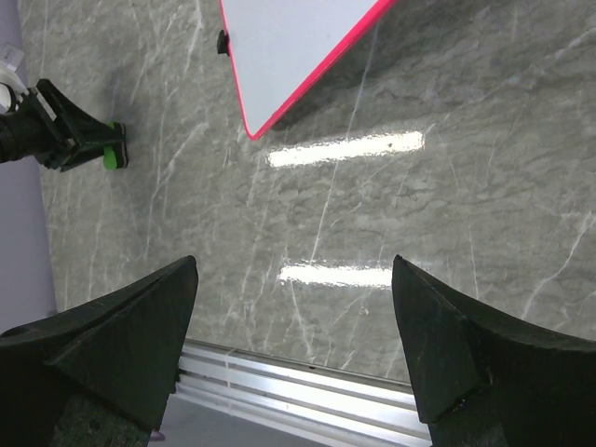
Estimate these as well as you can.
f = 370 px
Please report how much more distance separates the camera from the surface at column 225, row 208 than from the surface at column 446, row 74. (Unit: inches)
6.0 inches
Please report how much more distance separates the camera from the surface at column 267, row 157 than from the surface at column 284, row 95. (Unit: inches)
5.1 inches
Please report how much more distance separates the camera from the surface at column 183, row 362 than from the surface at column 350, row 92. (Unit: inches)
6.9 inches
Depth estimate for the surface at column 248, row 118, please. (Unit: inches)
16.2 inches
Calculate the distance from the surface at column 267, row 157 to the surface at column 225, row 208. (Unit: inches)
3.7 inches
